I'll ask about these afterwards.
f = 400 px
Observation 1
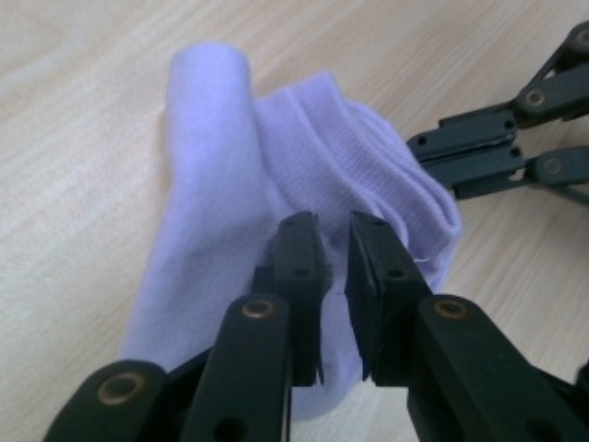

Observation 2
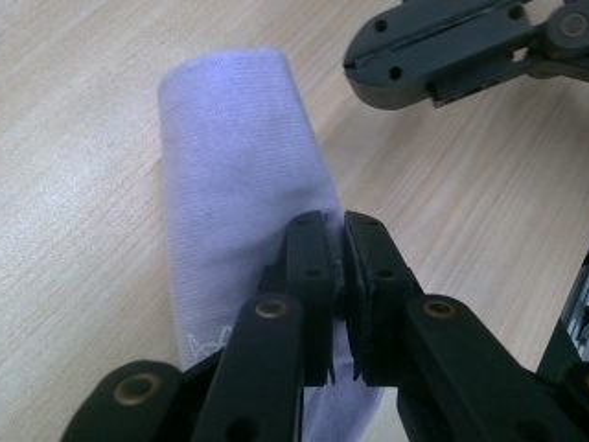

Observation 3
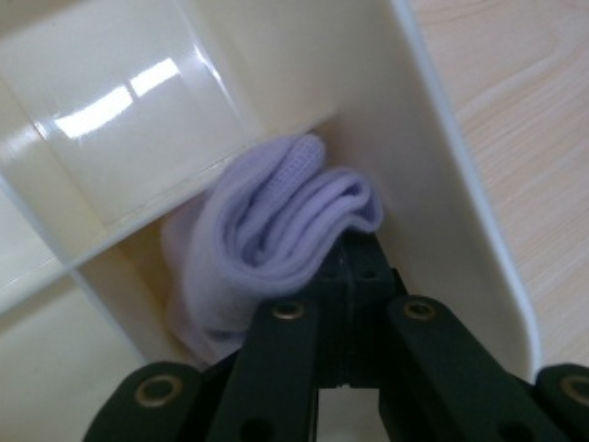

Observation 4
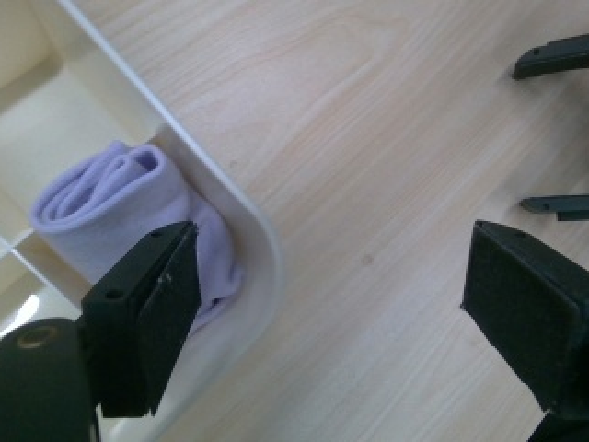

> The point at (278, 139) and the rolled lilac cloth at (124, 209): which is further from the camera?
the point at (278, 139)
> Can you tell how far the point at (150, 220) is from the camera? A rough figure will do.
around 120 mm
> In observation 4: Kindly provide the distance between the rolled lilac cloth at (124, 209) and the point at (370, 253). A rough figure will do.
around 135 mm
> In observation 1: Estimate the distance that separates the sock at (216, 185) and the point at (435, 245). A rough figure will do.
around 65 mm
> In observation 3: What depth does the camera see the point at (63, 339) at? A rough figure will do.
around 111 mm
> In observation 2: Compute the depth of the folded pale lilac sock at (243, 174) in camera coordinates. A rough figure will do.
around 76 mm
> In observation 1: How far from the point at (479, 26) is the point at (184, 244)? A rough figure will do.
around 183 mm
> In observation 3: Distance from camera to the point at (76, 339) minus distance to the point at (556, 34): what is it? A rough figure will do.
around -50 mm
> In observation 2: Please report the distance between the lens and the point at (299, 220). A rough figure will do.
around 85 mm
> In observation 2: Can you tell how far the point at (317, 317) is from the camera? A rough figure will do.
around 67 mm
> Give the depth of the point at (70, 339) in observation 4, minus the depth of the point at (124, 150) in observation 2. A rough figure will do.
-50 mm
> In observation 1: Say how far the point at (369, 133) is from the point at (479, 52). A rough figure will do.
around 118 mm
